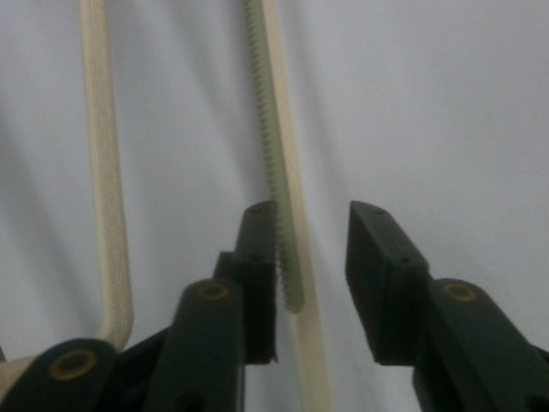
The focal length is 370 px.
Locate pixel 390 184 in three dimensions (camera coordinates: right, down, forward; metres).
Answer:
(0.046, -0.008, 0.147)

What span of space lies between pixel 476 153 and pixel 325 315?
87 mm

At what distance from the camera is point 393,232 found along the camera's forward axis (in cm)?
8.4

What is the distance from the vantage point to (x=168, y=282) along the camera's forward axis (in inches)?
6.00

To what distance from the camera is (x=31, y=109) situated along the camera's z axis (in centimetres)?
15.9

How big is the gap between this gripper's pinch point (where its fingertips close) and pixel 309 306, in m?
0.039

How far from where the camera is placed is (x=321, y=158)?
0.149 meters

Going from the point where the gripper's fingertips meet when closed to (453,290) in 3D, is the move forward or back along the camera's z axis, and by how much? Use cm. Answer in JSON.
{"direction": "back", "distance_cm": 4.3}

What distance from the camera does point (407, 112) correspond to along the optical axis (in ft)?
0.483

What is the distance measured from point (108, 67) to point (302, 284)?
118 mm

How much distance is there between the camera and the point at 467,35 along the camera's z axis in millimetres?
146

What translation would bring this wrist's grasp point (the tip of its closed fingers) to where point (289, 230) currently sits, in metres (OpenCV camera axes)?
(-0.005, 0.002, 0.021)

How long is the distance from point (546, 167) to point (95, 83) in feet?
0.596

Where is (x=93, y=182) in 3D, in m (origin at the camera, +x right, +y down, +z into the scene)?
(-0.070, -0.009, 0.145)

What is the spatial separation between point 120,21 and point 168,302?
4.66 inches

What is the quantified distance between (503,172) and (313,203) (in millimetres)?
75

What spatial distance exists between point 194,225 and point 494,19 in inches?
5.72

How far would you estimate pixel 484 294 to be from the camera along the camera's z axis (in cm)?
6.8

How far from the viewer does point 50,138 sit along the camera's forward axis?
0.158 metres

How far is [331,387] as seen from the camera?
0.147 m

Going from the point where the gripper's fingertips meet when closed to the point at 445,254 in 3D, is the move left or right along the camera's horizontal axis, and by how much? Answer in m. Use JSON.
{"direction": "right", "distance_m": 0.057}

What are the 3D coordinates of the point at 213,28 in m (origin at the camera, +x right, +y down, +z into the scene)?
(-0.025, -0.073, 0.154)
